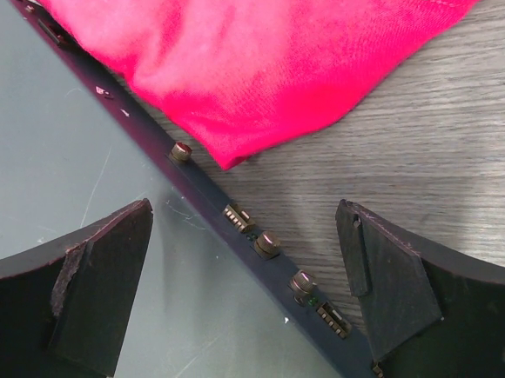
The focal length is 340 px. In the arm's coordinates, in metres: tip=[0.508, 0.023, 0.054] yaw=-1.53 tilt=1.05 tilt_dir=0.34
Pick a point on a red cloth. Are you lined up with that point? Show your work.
Red cloth: at (255, 52)
Where the gripper would land, going straight down: (274, 209)
Offset right in the image ≈ -0.001 m
Offset up in the image ≈ 0.077 m
Image right, in the arm's axes = (cos(yaw), sin(yaw)) = (cos(-1.53), sin(-1.53)) = (0.041, -0.999)
Image up, in the arm's axes = (-sin(yaw), cos(yaw)) = (0.999, 0.041)
Move = offset right × image right + offset up × image up = -0.001 × (0.041, -0.999) + 0.077 × (0.999, 0.041) = (0.077, 0.004) m
New position = tip + move = (0.508, 0.023) + (0.077, 0.004) = (0.585, 0.027) m
Length of the move = √(0.077² + 0.004²) = 0.077 m
Lined up (within 0.02 m)? 0.077 ≥ 0.02, so no
